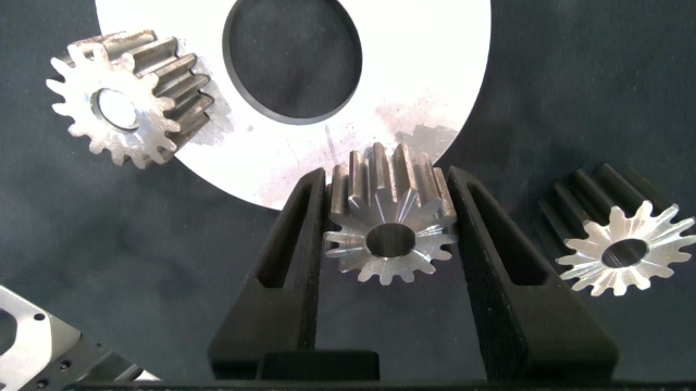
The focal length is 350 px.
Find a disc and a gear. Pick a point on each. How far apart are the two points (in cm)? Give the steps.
Disc: pixel (257, 148), depth ≈ 15.0 cm
Gear: pixel (136, 104), depth ≈ 11.2 cm
Offset across the image ≈ 3.0 cm
Depth offset = 15.0 - 11.2 = 3.8 cm
Straight-line distance = √(offset across the image² + depth offset²) = √(3.0² + 3.8²) = 4.8 cm
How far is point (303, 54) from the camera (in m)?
0.13
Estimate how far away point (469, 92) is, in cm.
13.0
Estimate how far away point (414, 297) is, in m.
0.20
